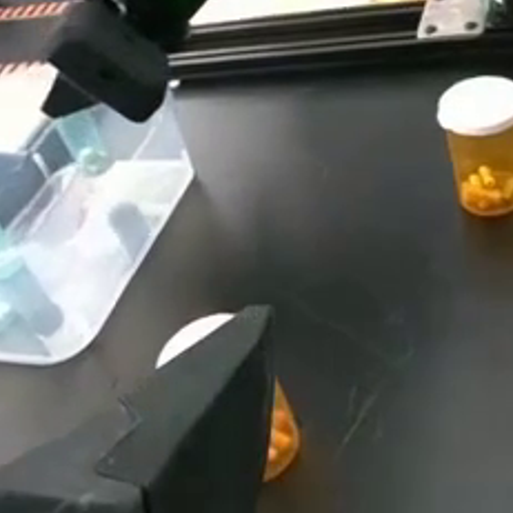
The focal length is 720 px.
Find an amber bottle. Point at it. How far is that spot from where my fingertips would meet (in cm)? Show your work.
Where the fingertips would meet: at (419, 338), depth ≈ 11.0 cm
Amber bottle: at (480, 147), depth ≈ 37.6 cm
Forward = object depth - fingertip depth = 37.6 - 11.0 = 26.6 cm
Right of the fingertips ≈ 5.7 cm
Down from the fingertips ≈ -5.3 cm
Straight-line distance = √(forward² + right² + down²) = √(26.6² + 5.7² + (-5.3)²) = 27.7 cm
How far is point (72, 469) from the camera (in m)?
0.060
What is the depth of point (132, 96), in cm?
35.5
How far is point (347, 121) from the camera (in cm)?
51.1
